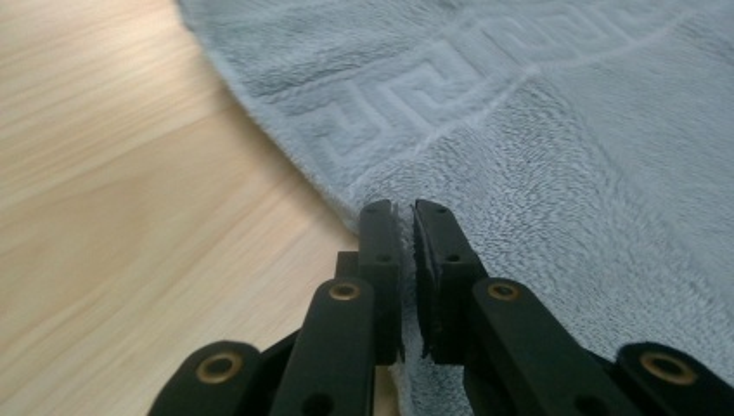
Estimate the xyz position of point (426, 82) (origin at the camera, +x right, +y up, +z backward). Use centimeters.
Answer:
(2.5, 5.3, -15.8)

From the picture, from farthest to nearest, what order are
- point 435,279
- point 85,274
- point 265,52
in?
point 265,52 → point 85,274 → point 435,279

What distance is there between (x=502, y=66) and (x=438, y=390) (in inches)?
5.61

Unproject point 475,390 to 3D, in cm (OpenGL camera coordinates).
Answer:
(2.1, -3.5, -7.2)

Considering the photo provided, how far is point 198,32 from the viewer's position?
14.0 centimetres

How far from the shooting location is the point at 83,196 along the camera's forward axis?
116mm

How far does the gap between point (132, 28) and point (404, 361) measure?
0.163 m

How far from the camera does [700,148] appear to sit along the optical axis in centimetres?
16.9

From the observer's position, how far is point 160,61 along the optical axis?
0.146 m

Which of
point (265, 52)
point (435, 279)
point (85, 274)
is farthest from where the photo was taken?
point (265, 52)

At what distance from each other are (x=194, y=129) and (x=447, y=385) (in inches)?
4.60

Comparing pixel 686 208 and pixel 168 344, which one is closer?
pixel 168 344

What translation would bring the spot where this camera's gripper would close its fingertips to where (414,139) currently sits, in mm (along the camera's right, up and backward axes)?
(7, 32, -20)

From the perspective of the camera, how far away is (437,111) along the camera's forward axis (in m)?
0.147

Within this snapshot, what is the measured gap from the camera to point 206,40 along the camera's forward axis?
13.8cm

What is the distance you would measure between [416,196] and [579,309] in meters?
0.056

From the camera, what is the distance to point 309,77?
0.461 feet

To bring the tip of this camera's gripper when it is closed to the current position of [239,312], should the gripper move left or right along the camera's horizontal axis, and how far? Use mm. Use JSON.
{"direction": "left", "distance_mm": 46}

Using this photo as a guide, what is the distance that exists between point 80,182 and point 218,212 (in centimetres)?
4.4

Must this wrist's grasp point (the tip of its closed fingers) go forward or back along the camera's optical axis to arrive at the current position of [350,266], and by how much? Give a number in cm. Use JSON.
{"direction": "back", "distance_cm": 2.6}

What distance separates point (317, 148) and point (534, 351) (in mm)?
88

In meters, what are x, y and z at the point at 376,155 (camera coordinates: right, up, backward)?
(0.003, 0.018, -0.125)

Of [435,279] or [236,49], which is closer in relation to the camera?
[435,279]

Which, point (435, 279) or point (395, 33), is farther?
point (395, 33)

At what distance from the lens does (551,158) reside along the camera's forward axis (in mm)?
143

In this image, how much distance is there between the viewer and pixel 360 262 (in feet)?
0.258

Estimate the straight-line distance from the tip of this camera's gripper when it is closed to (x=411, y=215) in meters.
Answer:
0.007
